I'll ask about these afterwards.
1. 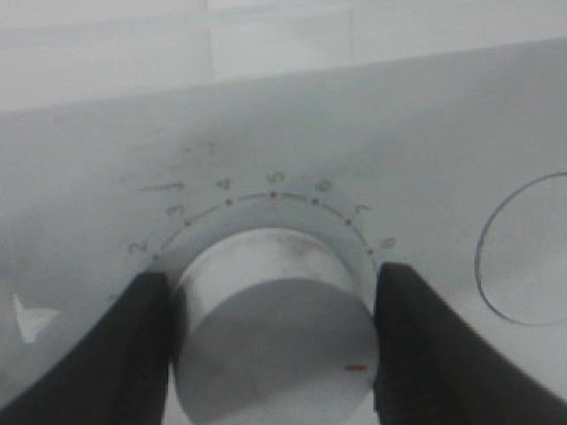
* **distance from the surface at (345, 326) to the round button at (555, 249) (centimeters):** 5.5
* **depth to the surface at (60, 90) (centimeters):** 11.5
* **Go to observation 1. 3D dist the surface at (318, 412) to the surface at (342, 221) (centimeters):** 3.4
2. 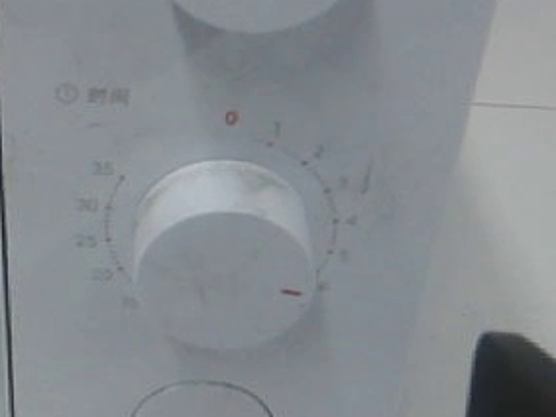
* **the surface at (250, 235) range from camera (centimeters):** 19.0
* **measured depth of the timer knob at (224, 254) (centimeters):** 19.2
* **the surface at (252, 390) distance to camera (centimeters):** 23.7
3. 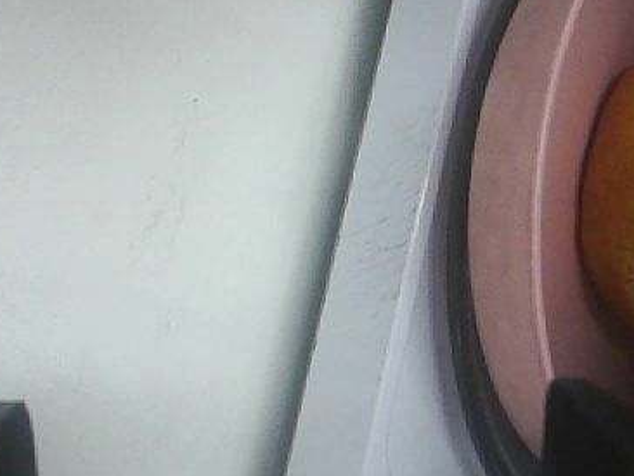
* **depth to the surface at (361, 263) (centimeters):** 24.4
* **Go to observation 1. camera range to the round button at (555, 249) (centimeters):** 14.2
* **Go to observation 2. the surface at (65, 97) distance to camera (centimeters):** 18.7
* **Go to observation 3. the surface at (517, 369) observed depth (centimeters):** 24.3
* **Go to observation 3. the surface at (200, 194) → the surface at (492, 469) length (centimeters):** 12.9
